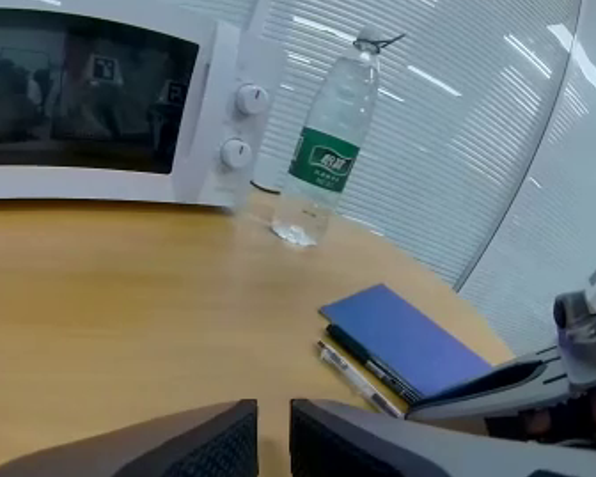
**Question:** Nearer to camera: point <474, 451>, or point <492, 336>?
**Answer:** Point <474, 451>.

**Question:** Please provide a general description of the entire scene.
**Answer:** A white appliance with a dark door and two dials stands on a wooden surface, with a tall plastic bottle beside it. Nearer the camera lie a flat rectangular item and two pens, while the dark tips of a gripper appear at the bottom edge. Window blinds fill the background.

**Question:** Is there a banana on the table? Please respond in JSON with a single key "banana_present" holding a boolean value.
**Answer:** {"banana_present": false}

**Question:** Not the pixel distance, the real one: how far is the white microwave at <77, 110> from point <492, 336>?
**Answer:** ~63.7 cm.

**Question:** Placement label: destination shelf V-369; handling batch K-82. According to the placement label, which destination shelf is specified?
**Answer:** V-369

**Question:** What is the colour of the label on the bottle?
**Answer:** Green and white

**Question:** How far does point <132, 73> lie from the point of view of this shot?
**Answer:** ~24.3 cm.

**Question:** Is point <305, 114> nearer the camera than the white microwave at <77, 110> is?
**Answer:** No.

